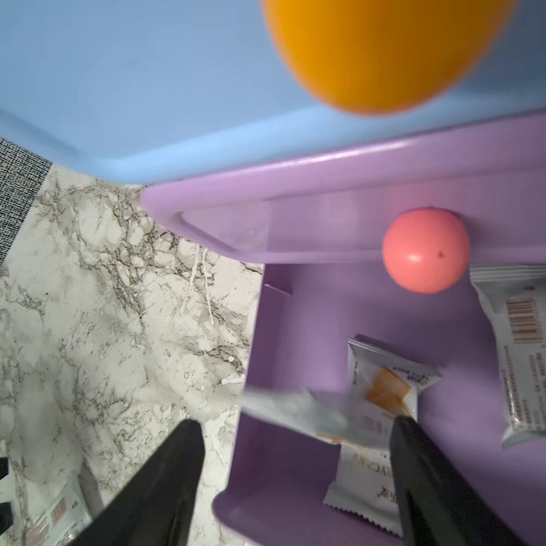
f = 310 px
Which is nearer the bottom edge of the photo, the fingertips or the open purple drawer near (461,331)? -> the fingertips
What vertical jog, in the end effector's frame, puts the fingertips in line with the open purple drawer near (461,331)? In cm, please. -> down by 2.4 cm
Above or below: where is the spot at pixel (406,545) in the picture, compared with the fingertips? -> below
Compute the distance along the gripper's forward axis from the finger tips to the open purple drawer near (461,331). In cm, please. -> 8.0 cm
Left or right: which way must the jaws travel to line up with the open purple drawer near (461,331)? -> right
